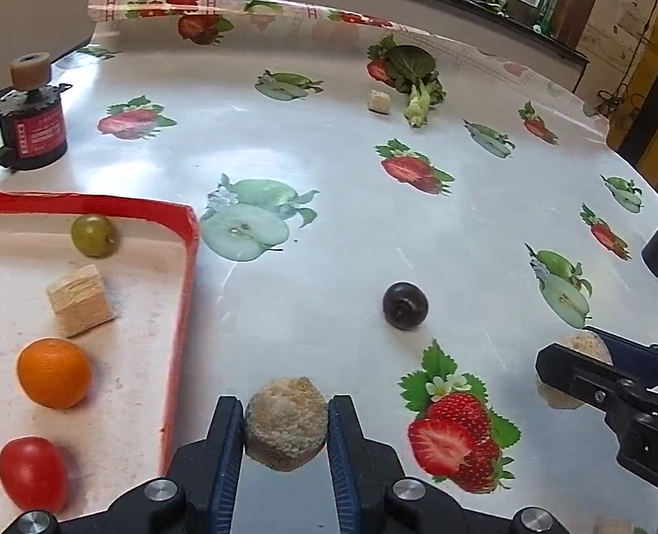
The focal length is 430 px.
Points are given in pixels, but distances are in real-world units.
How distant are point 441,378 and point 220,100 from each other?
345mm

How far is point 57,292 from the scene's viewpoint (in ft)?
0.580

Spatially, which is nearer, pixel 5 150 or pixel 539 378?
pixel 539 378

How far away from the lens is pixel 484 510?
0.183m

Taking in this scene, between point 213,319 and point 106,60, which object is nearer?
point 213,319

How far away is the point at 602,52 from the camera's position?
1122 millimetres

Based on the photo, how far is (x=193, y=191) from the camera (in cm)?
29.8

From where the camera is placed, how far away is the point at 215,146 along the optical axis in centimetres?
34.7

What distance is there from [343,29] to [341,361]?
0.489 metres

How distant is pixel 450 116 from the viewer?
0.532 metres

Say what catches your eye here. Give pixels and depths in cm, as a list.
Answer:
- round brown crumbly ball (285, 423): 10.8 cm
- small tan cube (379, 100): 46.4 cm
- red-labelled jar (32, 126): 25.6 cm
- red-rimmed tray (180, 330): 18.3 cm
- green grape (94, 235): 22.0 cm
- dark plum (405, 304): 24.2 cm

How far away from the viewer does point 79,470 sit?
14.7cm

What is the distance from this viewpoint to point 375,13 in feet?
3.716

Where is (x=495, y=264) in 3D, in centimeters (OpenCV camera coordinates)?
(13.3, -0.3, 32.4)

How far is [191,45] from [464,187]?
15.45 inches

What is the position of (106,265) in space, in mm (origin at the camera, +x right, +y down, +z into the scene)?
(-131, -3, 228)

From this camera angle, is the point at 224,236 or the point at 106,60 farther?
the point at 106,60

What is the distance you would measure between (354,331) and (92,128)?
0.296m
